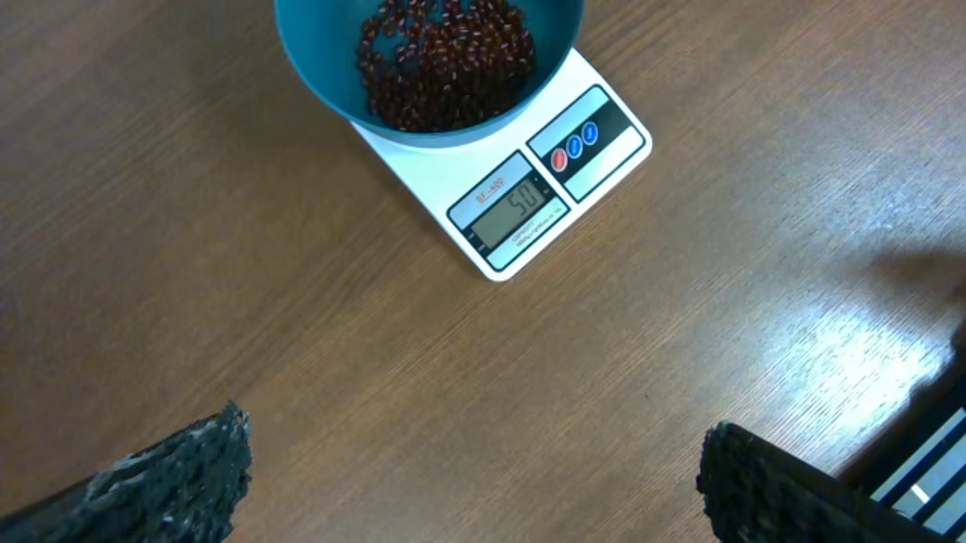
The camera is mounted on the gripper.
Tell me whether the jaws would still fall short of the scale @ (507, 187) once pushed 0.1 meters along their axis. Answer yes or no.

Yes

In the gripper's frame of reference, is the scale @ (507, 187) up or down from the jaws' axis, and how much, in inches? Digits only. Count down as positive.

0.9

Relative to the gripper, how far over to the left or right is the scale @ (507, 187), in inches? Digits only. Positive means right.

0.6

